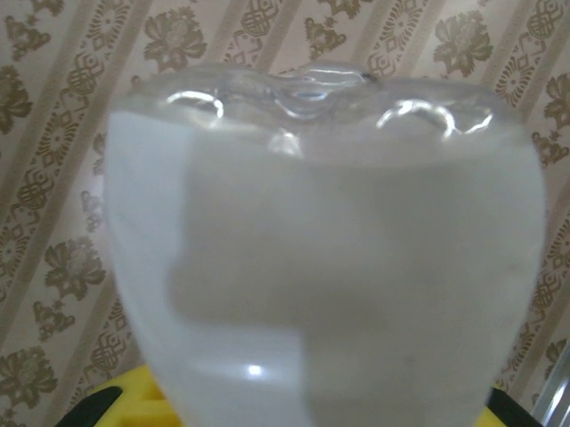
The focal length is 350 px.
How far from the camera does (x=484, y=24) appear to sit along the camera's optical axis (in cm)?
37.8

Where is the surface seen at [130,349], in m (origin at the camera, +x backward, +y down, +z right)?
(-0.386, 0.152, -0.176)

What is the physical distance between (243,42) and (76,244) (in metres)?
0.285

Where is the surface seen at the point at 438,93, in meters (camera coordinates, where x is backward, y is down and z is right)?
(-0.377, -0.130, 0.165)

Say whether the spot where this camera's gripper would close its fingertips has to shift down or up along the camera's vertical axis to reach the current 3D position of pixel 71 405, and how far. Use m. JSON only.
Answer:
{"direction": "down", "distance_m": 0.181}

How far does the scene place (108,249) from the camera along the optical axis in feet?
1.239

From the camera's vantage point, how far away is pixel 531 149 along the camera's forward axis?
1.277 ft

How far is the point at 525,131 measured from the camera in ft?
1.271

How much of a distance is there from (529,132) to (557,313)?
0.212 m

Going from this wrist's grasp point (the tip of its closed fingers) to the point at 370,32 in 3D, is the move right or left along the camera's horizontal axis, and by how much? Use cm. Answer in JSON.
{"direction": "right", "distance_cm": 8.8}

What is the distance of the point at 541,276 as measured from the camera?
1.303 feet

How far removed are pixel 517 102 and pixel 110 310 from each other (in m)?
0.509

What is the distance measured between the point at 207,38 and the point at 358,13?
16.5 cm

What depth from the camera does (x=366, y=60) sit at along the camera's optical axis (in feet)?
1.232

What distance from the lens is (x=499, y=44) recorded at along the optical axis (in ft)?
1.246

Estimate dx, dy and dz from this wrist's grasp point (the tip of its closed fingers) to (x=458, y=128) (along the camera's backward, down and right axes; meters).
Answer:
(-0.286, -0.129, 0.186)

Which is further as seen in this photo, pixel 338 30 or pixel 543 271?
pixel 543 271

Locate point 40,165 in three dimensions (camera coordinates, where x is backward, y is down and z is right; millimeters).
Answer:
(-370, -51, -266)

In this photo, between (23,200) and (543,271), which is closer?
(23,200)

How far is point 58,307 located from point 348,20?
447 millimetres

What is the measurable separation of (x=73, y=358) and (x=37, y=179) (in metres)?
0.201

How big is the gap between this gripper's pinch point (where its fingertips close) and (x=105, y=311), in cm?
36.1

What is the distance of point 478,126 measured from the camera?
1.260 feet

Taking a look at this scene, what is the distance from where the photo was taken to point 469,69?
0.380 m
